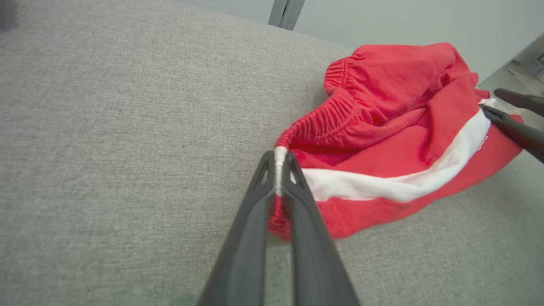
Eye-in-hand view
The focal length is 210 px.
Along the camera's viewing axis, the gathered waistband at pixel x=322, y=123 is 13 centimeters out.
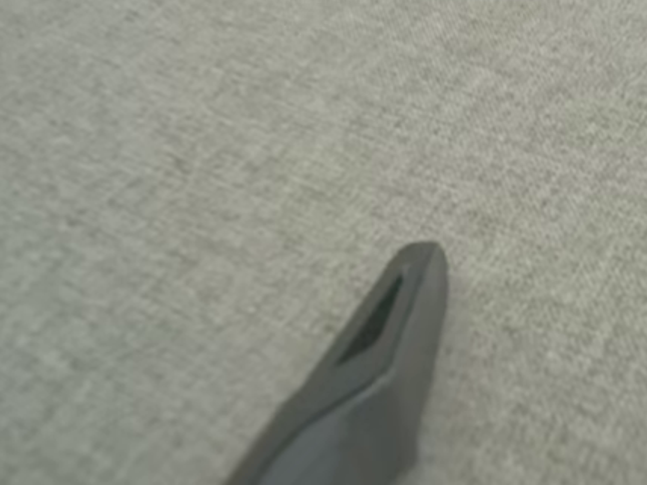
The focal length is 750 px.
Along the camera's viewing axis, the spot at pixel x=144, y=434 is 10 centimeters out.
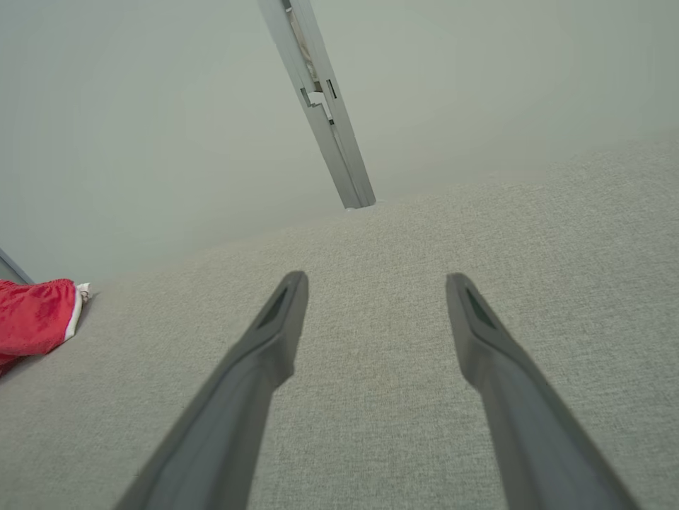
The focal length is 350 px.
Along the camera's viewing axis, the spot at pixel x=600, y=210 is 28 centimeters out.
